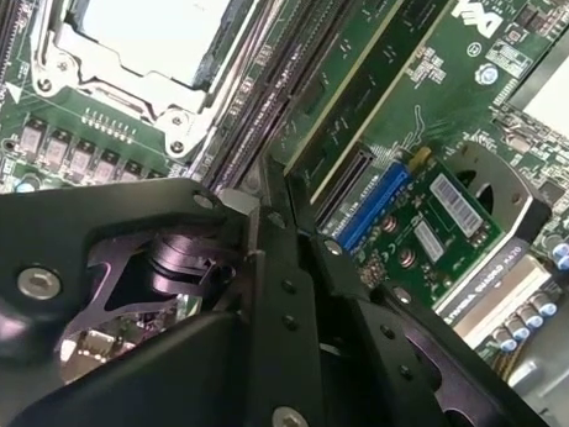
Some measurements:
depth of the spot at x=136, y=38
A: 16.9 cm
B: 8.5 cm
A: 16.9 cm
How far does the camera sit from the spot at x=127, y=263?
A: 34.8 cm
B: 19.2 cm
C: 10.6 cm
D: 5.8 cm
C: 10.6 cm
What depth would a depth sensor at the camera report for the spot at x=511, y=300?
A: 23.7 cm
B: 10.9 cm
A: 23.7 cm
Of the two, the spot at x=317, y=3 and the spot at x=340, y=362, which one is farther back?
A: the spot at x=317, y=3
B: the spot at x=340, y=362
A: the spot at x=317, y=3
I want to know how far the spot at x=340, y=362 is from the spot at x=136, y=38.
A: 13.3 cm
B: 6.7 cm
A: 13.3 cm
